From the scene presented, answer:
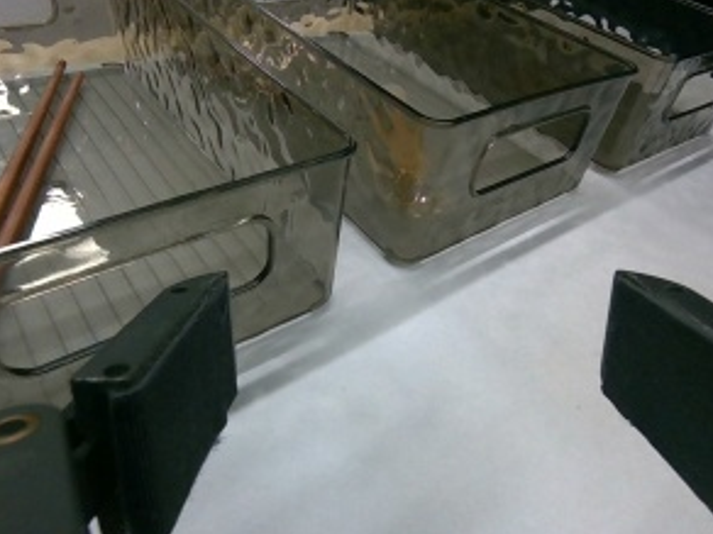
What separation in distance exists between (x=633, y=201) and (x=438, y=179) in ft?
0.557

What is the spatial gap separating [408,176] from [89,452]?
173 mm

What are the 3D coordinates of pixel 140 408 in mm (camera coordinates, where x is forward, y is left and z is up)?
(64, 26, -17)

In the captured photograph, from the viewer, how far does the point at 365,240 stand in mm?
262

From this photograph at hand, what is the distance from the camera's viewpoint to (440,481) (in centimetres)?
17.6

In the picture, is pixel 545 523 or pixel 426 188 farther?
pixel 426 188

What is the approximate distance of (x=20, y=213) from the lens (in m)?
0.232

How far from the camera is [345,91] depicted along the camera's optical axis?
230 mm

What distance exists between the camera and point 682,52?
40.3 cm

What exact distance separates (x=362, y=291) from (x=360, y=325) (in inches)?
0.78

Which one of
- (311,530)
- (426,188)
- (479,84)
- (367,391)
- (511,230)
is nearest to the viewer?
(311,530)

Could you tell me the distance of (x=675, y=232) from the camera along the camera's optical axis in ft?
0.982

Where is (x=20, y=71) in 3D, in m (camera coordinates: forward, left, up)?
(0.335, 0.208, 0.121)

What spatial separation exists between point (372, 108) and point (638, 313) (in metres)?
0.158

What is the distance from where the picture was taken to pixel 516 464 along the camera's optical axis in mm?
183

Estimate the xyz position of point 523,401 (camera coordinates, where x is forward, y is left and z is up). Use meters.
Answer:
(0.203, -0.065, -0.052)

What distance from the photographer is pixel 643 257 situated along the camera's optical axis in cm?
27.8

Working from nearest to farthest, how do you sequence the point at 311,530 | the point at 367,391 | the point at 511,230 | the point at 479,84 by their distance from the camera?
the point at 311,530 < the point at 367,391 < the point at 511,230 < the point at 479,84

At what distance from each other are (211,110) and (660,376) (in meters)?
0.245

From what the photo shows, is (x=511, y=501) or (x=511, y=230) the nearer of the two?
(x=511, y=501)

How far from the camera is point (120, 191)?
0.264 m

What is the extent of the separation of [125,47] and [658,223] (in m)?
0.350
